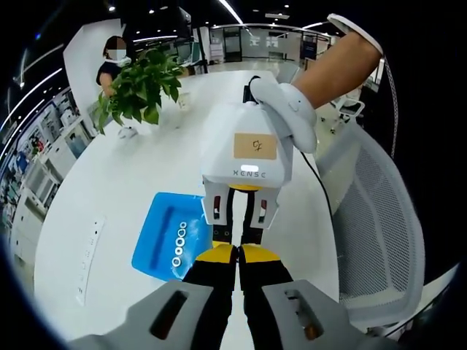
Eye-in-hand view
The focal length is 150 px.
Input: From where the camera stands, is the blue container or the tan sticker closer? Answer in a sentence.
Output: Out of the blue container and the tan sticker, closest to the camera is the tan sticker.
Input: how far the tan sticker @ (250, 146) from the blue container @ (172, 211)
A rough figure will do. Answer in a sentence.
Output: A straight line from the tan sticker @ (250, 146) to the blue container @ (172, 211) would be 29 cm long.
Input: Can the hand, opened 2.5 cm, get around the tan sticker? Reply YES or NO.
Output: YES
